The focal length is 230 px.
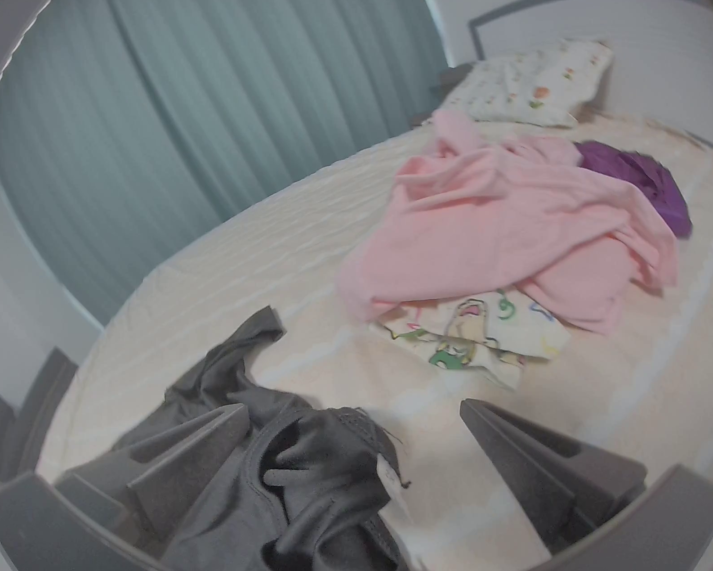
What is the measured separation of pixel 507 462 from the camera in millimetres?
55

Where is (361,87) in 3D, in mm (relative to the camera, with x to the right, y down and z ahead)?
(35, -1081, 1050)

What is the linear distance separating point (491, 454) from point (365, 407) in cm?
9.4

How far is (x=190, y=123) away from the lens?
0.935m

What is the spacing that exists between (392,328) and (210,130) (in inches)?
57.16

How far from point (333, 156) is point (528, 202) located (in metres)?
1.324

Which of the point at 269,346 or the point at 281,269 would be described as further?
the point at 281,269

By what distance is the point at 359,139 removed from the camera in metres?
1.215

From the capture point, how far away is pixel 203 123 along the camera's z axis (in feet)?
3.144

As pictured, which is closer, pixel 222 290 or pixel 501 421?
pixel 501 421

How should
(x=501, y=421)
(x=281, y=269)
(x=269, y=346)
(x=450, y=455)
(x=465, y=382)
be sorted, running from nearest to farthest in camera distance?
1. (x=501, y=421)
2. (x=450, y=455)
3. (x=465, y=382)
4. (x=269, y=346)
5. (x=281, y=269)

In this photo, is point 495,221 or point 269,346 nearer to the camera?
point 495,221

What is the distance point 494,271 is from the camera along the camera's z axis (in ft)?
0.428

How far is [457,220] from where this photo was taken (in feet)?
0.465

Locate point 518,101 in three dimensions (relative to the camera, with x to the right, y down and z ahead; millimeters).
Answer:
(466, -526, 480)

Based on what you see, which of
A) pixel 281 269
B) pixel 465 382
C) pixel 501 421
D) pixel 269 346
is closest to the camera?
pixel 501 421

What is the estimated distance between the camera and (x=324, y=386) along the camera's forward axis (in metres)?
0.169

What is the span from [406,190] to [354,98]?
132.4cm

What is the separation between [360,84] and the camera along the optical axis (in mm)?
1038

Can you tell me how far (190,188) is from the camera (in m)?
1.132

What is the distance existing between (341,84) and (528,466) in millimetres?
1496

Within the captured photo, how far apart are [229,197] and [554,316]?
4.948ft

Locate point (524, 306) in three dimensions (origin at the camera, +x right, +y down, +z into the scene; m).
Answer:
(0.103, 0.012, 0.124)
